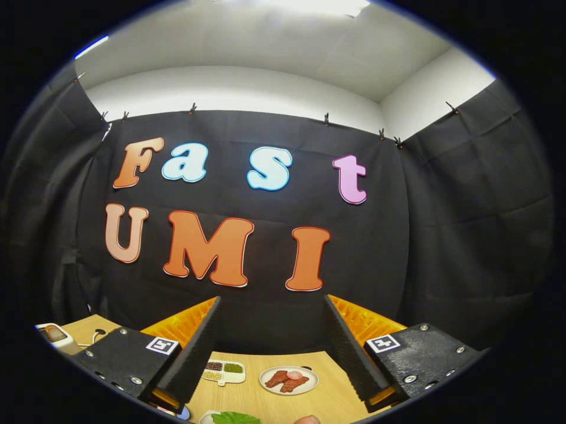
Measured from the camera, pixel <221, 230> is 710 millimeters away.
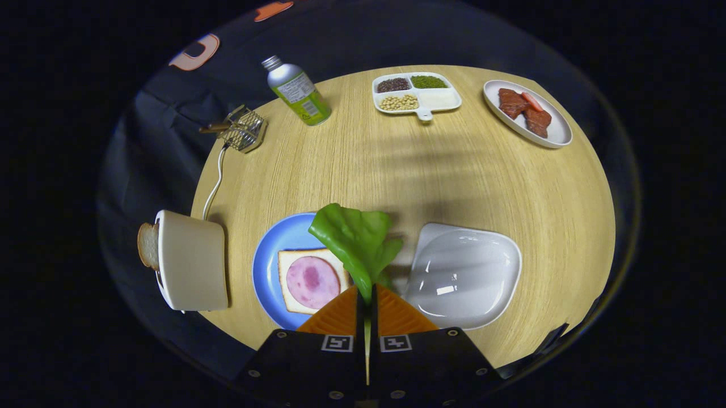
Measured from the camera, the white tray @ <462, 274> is 178 millimeters away.
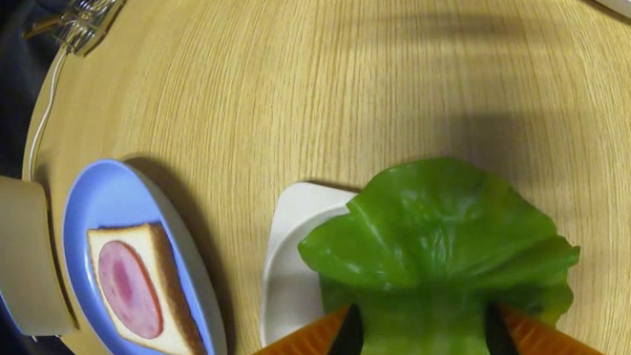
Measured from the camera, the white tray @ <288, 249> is 157 millimeters away.
